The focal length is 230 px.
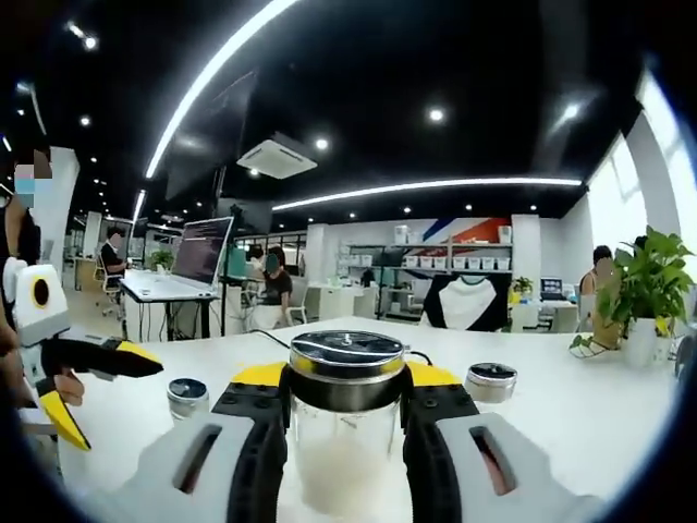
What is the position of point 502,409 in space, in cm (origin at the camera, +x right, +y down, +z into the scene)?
(14.8, 14.0, 14.6)

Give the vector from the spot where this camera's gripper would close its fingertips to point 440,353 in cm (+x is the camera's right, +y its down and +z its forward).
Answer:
(26.5, 21.4, 47.0)

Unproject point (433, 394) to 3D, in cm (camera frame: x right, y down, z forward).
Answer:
(3.3, 5.0, 7.1)

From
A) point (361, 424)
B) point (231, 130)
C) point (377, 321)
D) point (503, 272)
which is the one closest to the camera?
point (361, 424)

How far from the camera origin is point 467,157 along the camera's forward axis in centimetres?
303.3

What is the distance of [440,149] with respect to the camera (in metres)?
3.00

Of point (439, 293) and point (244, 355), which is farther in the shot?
point (439, 293)

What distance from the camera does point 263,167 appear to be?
316.2 cm

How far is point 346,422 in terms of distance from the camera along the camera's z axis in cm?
8.3

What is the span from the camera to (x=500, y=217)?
4227 mm

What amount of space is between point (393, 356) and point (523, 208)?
555.6cm

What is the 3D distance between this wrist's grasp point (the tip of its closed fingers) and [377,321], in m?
0.98

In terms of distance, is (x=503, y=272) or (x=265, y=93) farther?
(x=503, y=272)

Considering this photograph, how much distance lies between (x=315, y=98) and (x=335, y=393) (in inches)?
114.16

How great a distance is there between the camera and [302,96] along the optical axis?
213.9cm

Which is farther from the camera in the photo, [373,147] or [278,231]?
[278,231]

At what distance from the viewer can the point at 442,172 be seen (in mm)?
3672

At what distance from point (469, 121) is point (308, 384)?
324.2cm

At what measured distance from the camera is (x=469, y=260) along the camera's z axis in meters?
4.32

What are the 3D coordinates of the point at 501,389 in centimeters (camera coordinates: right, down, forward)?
(14.0, 11.6, 14.9)

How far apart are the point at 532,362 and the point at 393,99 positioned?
8.946 ft

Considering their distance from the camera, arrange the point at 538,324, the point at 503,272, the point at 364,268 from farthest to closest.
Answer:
the point at 364,268
the point at 503,272
the point at 538,324

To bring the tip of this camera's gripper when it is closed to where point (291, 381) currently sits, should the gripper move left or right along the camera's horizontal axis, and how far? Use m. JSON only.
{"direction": "left", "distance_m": 0.037}

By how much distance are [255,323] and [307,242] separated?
408.3 cm

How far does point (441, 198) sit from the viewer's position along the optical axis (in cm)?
475.6

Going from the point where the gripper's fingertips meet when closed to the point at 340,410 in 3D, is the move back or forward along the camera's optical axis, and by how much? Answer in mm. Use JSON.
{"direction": "back", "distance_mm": 44}

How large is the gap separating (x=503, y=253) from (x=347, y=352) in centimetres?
511.3
